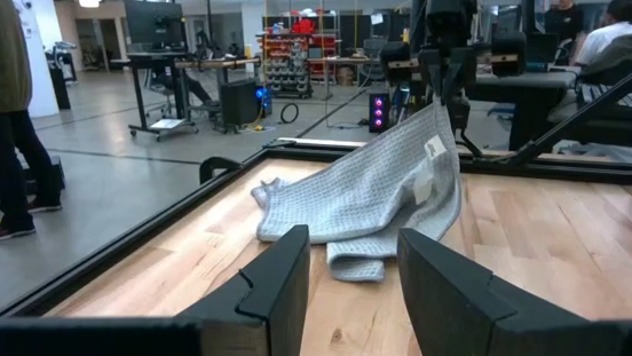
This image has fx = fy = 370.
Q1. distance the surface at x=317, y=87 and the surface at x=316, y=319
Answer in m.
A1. 4.52

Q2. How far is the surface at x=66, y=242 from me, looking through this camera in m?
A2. 1.99

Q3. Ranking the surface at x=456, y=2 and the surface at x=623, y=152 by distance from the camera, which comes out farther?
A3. surface at x=623, y=152

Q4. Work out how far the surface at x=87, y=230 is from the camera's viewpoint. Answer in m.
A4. 2.09

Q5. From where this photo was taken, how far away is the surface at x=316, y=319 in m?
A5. 0.34

